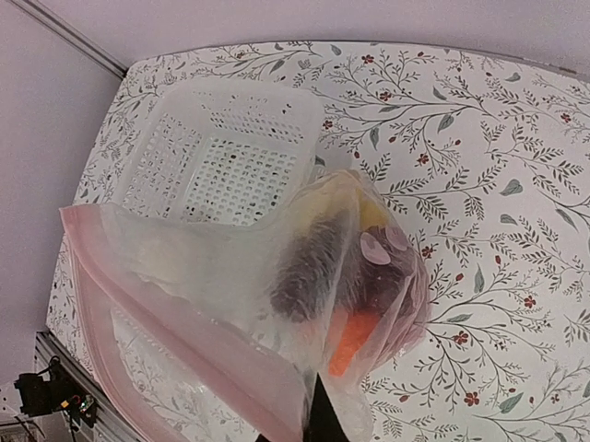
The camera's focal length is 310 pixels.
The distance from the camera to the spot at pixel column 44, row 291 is 61 cm.
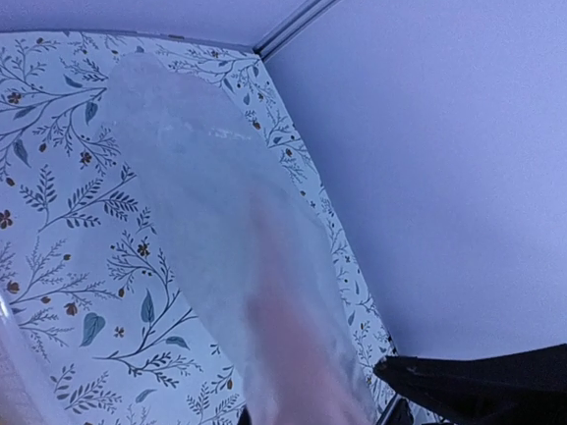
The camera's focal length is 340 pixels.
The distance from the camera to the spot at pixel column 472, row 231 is 51 cm.
